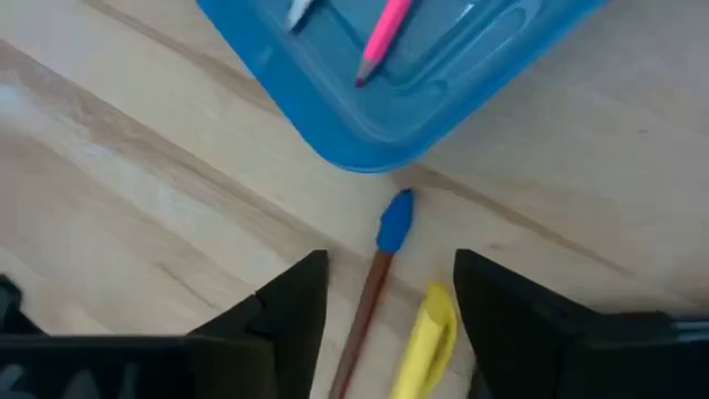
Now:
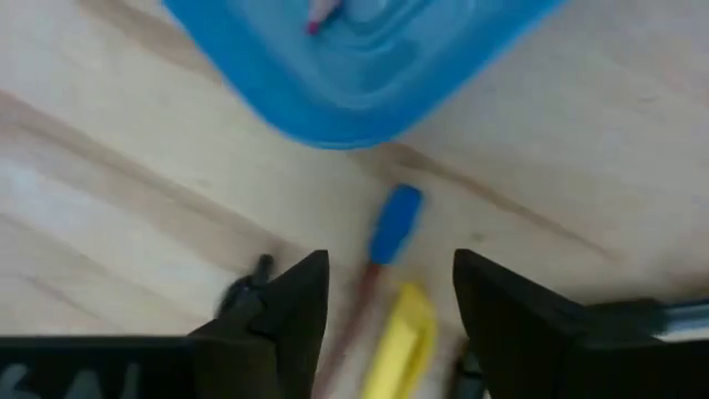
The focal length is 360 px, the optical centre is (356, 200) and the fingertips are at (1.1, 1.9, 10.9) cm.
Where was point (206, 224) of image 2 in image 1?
[279, 227]
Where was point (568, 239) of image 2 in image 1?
[577, 253]
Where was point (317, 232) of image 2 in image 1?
[359, 235]
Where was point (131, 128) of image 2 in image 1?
[234, 156]
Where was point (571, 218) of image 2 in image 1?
[579, 234]
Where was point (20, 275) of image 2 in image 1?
[152, 262]
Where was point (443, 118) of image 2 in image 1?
[463, 150]
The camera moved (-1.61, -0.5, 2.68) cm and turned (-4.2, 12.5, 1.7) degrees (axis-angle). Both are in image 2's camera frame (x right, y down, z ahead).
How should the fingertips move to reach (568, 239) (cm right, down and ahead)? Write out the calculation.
Same point in image 1: (577, 253)
Lens distortion: small
Corrected for the turn = (577, 253) rotated by (4.2, -12.5, -1.7) degrees = (480, 218)
Parallax in x = 480 - 568 = -88 px
Pixels from centre = 480 - 356 = 124 px
Depth = (focal length * move right - pixels from centre * move ahead) / parallax = (360 * (-1.61) - 124 * 2.68) / (-88) = (-579.6 - 332.32) / (-88) = -911.92 / (-88) = 10.4 cm
Right of the camera = (x - centre x) * depth / focal length = (568 - 356) * 10.4 / 360 = 6.1 cm
Down from the camera = (y - centre y) * depth / focal length = (239 - 200) * 10.4 / 360 = 1.1 cm
Offset = (right, down, depth) - fingertips = (6.1, 1.1, 10.4) - (1.1, 1.9, 10.9) = (5.0, -0.8, -0.5) cm
Is that point where the fingertips would close? no
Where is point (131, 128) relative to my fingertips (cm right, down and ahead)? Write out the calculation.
Same point in image 1: (234, 156)
Lens distortion: small
Corrected for the turn = (234, 156) rotated by (4.2, -12.5, -1.7) degrees = (134, 128)
Parallax in x = 134 - 131 = 3 px, too small to triangulate
Estimated depth: about 11.1 cm
Right of the camera = (x - centre x) * depth / focal length = (131 - 356) * 11.1 / 360 = -6.9 cm
Down from the camera = (y - centre y) * depth / focal length = (128 - 200) * 11.1 / 360 = -2.2 cm
Offset = (right, down, depth) - fingertips = (-6.9, -2.2, 11.1) - (1.1, 1.9, 10.9) = (-8.0, -4.1, 0.2) cm
Is that point where the fingertips would close? no
